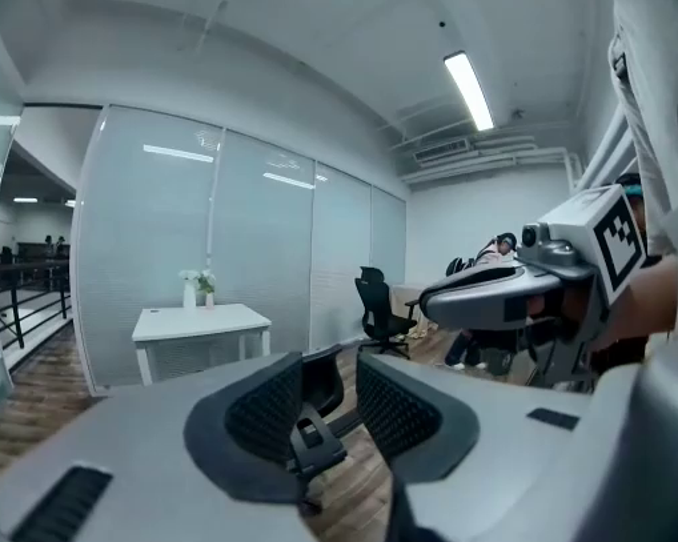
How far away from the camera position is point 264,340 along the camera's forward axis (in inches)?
45.53

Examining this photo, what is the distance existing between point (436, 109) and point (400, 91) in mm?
610

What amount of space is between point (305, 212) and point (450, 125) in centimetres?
220.6

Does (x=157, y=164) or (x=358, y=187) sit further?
(x=358, y=187)

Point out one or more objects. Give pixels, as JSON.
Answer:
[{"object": "chair", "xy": [317, 392]}]

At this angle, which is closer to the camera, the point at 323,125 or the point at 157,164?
the point at 157,164

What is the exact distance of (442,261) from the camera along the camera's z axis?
3.015 m

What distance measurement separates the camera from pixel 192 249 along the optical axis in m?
1.280

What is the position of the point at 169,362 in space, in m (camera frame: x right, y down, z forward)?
(-1.242, 0.699, 1.151)

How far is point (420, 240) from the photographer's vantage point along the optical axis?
3248 mm

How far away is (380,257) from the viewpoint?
2.836 metres

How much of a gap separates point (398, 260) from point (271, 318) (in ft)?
7.347

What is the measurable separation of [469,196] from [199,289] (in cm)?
368.7

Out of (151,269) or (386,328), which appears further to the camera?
(386,328)

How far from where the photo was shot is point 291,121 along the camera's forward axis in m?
1.690

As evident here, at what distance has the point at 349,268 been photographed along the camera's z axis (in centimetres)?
240.5

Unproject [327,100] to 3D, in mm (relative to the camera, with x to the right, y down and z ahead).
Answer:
(-132, -2053, 1959)

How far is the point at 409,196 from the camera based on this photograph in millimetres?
3386
